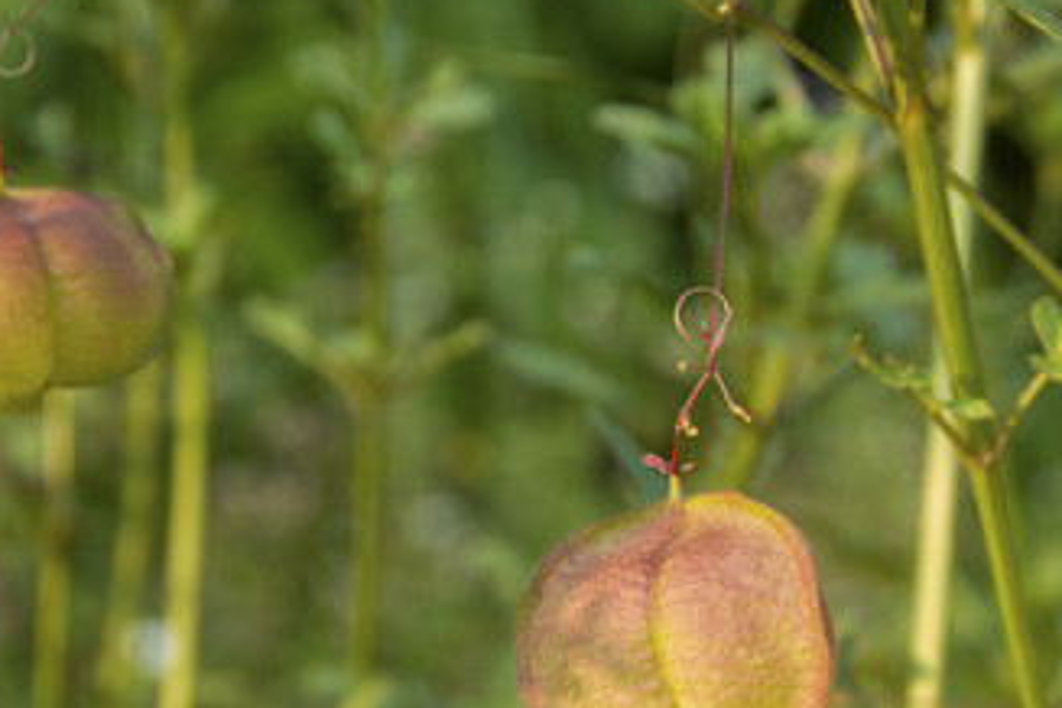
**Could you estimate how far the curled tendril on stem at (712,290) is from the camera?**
26.5 centimeters

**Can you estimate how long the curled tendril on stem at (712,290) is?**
4.4 centimeters

